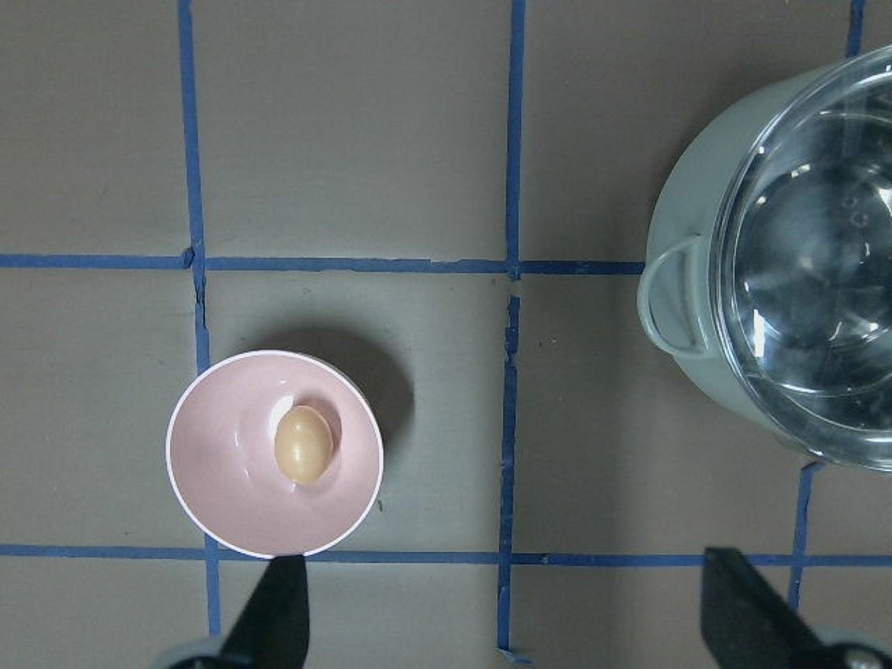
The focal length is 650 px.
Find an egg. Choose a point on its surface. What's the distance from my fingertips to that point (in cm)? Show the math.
Where the fingertips would meet: at (499, 568), depth ≈ 16.0 cm
Egg: at (303, 442), depth ≈ 47.2 cm
Forward = object depth - fingertip depth = 47.2 - 16.0 = 31.2 cm
Right of the fingertips ≈ -11.9 cm
Down from the fingertips ≈ 2.0 cm
Straight-line distance = √(forward² + right² + down²) = √(31.2² + (-11.9)² + 2.0²) = 33.5 cm
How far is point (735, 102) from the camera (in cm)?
47.0
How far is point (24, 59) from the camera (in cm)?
46.7
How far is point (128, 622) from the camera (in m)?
0.538
